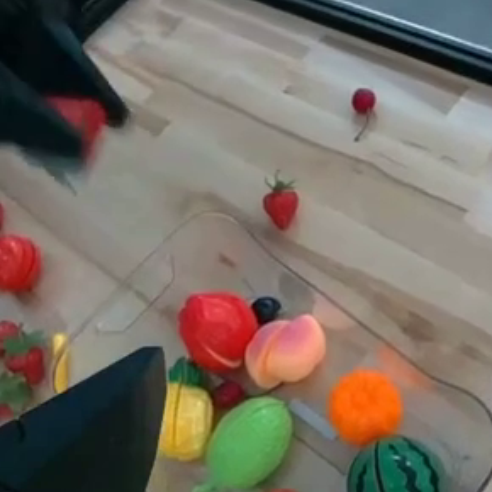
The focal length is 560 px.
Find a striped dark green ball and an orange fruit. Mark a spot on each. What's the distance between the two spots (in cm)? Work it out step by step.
Striped dark green ball: pixel (396, 486), depth ≈ 32.6 cm
Orange fruit: pixel (362, 404), depth ≈ 37.2 cm
Gap in the image plane ≈ 4.0 cm
Depth gap = 37.2 − 32.6 = 4.6 cm
Total distance = √(gap in the image plane² + depth gap²) = √(4.0² + 4.6²) = 6.1 cm
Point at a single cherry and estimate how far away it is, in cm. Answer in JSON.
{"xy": [362, 102], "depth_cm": 52.2}
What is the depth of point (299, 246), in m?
0.485
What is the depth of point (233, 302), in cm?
42.1
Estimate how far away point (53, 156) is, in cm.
23.0
